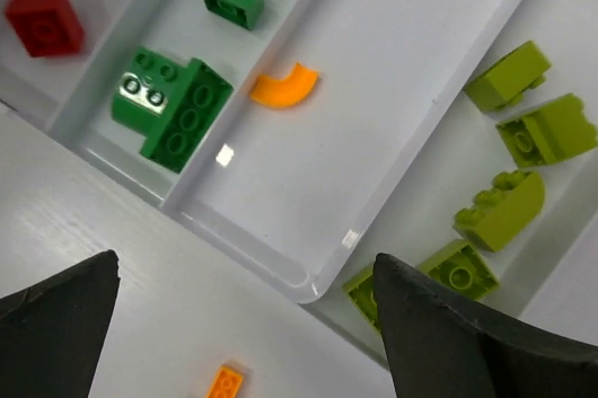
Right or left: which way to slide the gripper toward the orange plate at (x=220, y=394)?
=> Left
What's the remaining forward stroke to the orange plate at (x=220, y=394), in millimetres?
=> Approx. 6 millimetres
